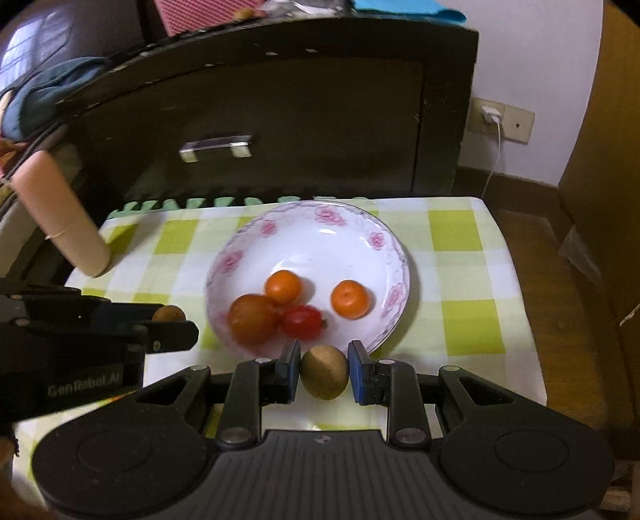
If the camera may only move in a straight line, which of the fuzzy brown kiwi or the larger orange fruit at pixel column 252, row 319 is the shorter trip to bump? the fuzzy brown kiwi
Starting at the camera, which would the arm touch after the shorter straight move, the larger orange fruit at pixel column 252, row 319 or the fuzzy brown kiwi? the fuzzy brown kiwi
